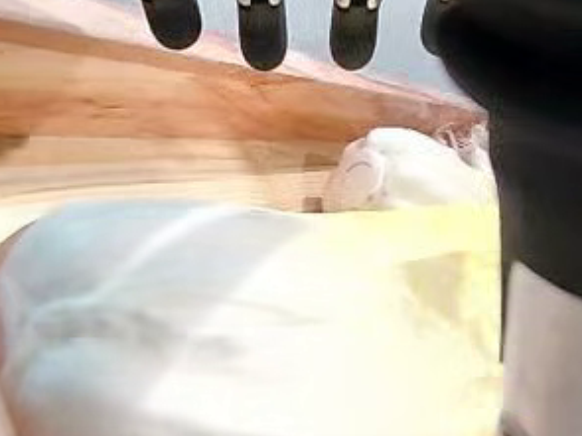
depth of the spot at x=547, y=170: 0.06 meters
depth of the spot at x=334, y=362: 0.17 meters
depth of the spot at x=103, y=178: 0.24 meters
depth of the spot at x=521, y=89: 0.06 meters
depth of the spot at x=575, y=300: 0.07 meters
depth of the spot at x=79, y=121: 0.23 meters
